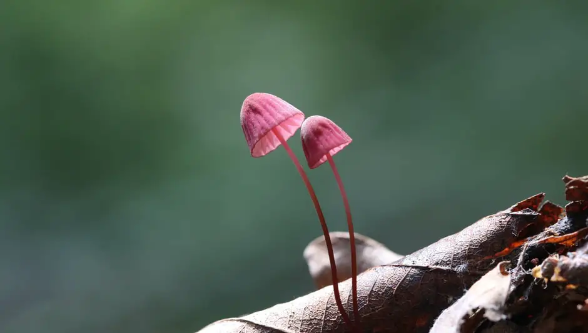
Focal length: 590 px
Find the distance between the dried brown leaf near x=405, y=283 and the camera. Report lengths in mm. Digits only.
96

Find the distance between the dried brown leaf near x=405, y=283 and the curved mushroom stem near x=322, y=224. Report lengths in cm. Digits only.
1.6

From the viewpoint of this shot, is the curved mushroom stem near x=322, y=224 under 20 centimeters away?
Yep

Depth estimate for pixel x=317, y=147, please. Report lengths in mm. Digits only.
91

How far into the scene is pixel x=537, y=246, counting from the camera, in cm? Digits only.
8.8

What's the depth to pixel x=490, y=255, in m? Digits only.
0.094

